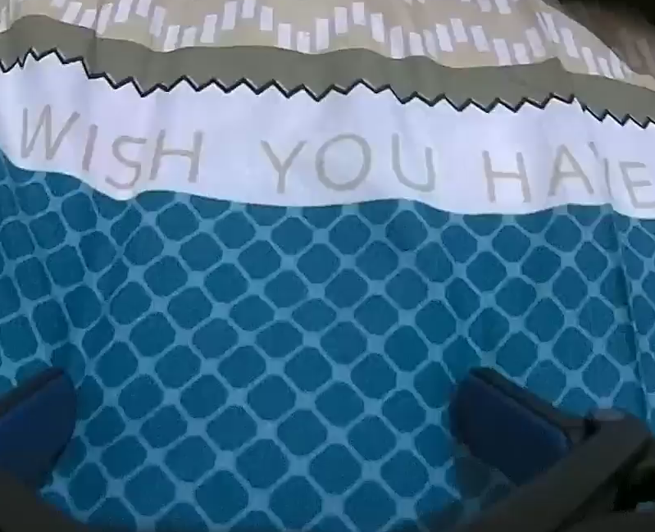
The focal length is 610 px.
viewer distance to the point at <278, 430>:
14cm.
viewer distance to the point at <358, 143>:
18cm.
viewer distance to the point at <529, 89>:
20cm.
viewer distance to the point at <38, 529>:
6cm.
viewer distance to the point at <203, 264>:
16cm.
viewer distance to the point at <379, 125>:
19cm.
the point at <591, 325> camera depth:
16cm.
